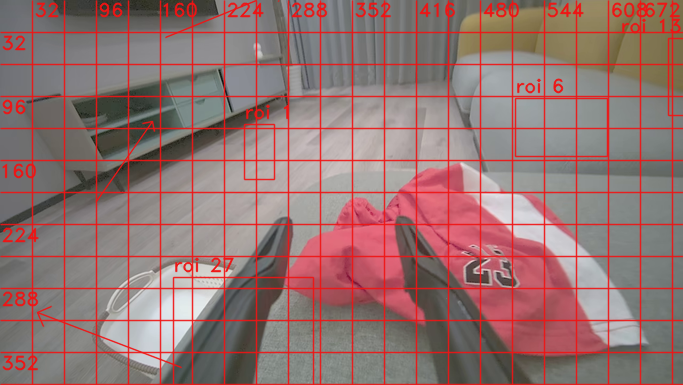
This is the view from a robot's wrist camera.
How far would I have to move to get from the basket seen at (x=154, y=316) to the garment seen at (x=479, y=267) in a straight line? The distance from the basket seen at (x=154, y=316) to the garment seen at (x=479, y=267) is 0.692 m.
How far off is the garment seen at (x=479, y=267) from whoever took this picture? In this image, the depth of the garment seen at (x=479, y=267) is roughly 0.181 m.
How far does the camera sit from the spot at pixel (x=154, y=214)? The spot at pixel (x=154, y=214) has a depth from the camera of 1.153 m.
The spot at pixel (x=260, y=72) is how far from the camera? In this image, the depth of the spot at pixel (x=260, y=72) is roughly 2.327 m.
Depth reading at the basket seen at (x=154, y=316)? In this image, the depth of the basket seen at (x=154, y=316) is roughly 0.582 m.
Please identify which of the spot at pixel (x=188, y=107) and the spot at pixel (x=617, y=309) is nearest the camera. When the spot at pixel (x=188, y=107) and the spot at pixel (x=617, y=309) are compared by distance to the camera, the closer is the spot at pixel (x=617, y=309).
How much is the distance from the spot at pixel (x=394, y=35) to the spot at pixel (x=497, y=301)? The straight-line distance between the spot at pixel (x=394, y=35) and the spot at pixel (x=497, y=301) is 3.654 m.
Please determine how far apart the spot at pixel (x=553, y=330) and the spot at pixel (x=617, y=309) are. The estimated distance from the spot at pixel (x=617, y=309) to the spot at pixel (x=553, y=330) is 0.052 m.
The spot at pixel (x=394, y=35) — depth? The estimated depth of the spot at pixel (x=394, y=35) from the camera is 3.106 m.
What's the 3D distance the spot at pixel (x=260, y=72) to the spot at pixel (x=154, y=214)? The real-world distance between the spot at pixel (x=260, y=72) and the spot at pixel (x=154, y=214) is approximately 1.706 m.
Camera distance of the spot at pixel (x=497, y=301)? As far as I can tell, the spot at pixel (x=497, y=301) is 0.169 m from the camera.
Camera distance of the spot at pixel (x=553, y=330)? The picture puts the spot at pixel (x=553, y=330) at a depth of 0.166 m.
